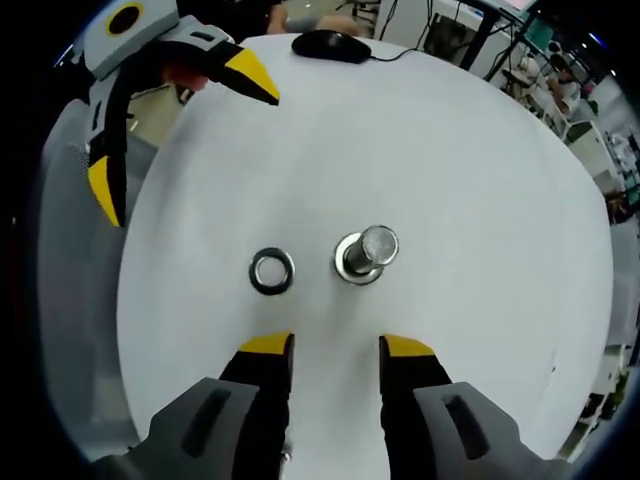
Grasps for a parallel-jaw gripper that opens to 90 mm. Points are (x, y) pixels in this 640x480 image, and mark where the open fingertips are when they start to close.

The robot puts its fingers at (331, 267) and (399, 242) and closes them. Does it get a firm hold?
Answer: Yes

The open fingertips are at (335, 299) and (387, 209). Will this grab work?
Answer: Yes

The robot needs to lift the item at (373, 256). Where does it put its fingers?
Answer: [[345, 226], [387, 284]]

